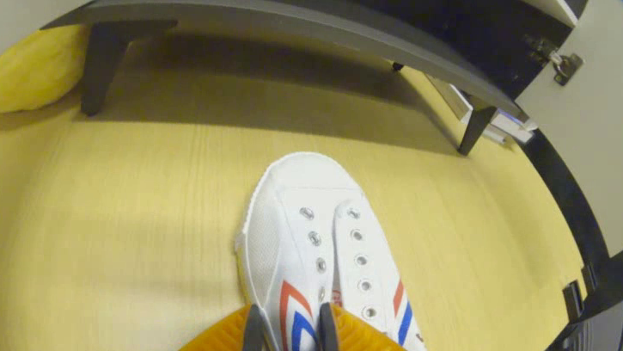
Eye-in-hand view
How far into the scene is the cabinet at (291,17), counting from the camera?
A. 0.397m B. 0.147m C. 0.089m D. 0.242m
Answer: B
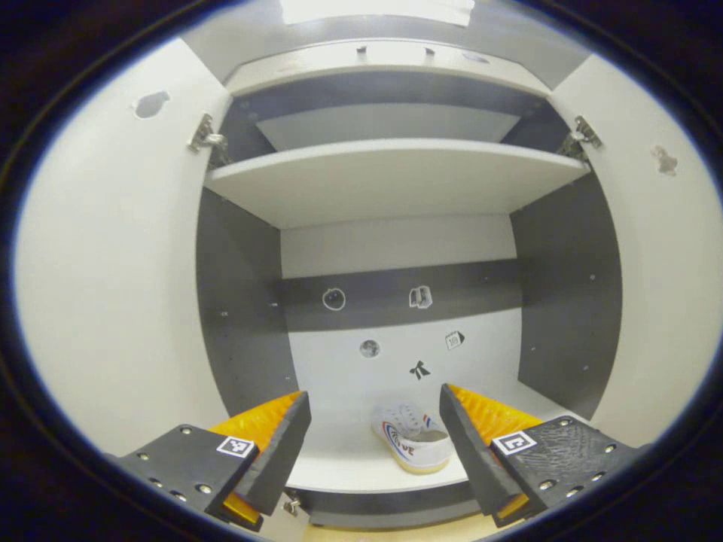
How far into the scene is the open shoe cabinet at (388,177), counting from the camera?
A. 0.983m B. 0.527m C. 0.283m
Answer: C
